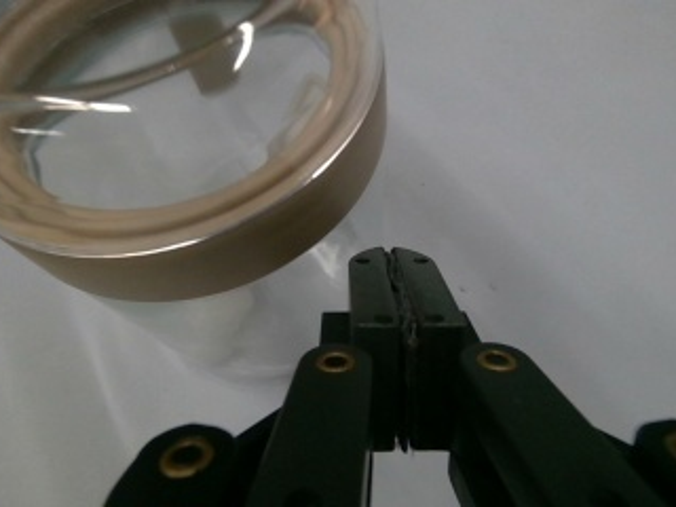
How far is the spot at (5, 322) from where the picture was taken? 6.5 inches
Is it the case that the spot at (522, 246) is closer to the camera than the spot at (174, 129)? yes
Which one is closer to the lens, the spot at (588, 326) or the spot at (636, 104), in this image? the spot at (588, 326)
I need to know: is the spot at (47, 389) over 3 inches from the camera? yes
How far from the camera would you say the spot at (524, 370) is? 2.6 inches
